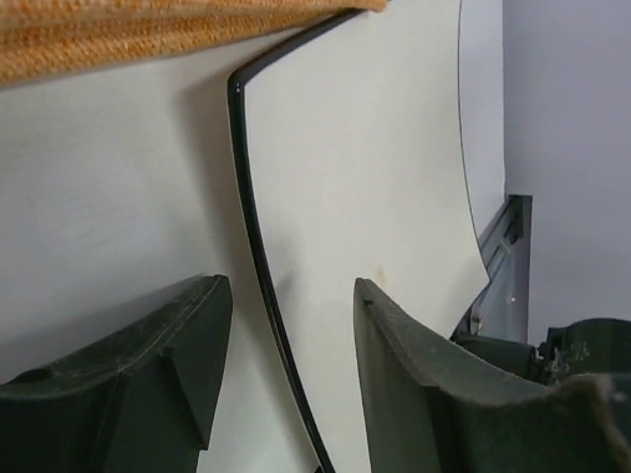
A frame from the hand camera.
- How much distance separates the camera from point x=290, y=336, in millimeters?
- 182mm
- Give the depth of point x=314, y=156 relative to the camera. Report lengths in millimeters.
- 186mm
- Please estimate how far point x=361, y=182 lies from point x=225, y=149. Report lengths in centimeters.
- 8.7cm
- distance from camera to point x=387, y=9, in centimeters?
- 22.7cm
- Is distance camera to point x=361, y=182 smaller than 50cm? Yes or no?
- yes
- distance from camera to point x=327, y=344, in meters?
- 0.207m
